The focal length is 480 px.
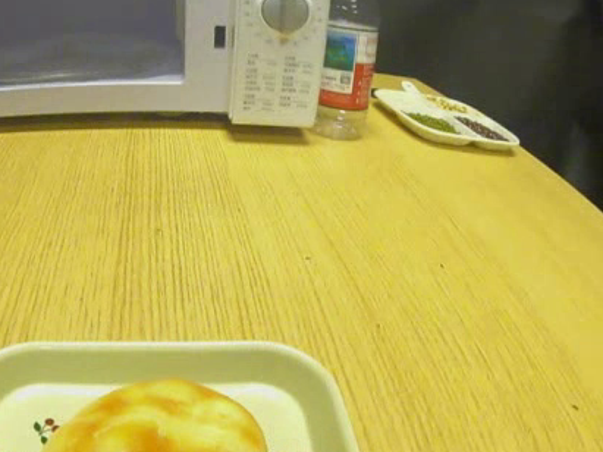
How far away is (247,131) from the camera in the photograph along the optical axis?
0.436m

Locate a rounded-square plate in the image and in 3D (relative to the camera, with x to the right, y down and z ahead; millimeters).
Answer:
(16, 389), at (-108, 73, 152)

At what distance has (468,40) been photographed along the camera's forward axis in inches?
28.78

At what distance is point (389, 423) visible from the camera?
176mm

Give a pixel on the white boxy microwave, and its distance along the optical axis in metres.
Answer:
(260,13), 0.341 metres

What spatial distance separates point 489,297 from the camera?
26.3cm

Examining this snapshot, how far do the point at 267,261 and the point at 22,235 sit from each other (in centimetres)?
14.4

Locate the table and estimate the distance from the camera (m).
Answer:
(222,232), 0.279 m

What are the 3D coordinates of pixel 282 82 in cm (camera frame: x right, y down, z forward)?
(-0.9, -13.5, 38.5)

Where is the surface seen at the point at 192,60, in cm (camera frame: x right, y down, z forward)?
(-7.9, -15.6, 36.6)

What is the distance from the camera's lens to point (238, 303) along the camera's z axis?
22.5cm

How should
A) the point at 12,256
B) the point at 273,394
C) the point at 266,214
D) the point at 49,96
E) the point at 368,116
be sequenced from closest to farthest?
the point at 273,394 → the point at 12,256 → the point at 266,214 → the point at 49,96 → the point at 368,116

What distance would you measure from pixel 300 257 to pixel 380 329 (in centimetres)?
6.9

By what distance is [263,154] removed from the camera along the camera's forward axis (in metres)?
0.392

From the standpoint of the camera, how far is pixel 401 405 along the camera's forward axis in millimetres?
185

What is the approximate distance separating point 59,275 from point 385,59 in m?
0.678

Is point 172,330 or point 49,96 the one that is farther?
point 49,96

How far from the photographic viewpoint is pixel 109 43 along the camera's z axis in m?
0.352

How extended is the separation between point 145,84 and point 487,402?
352 mm

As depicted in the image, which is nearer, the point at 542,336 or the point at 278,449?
the point at 278,449
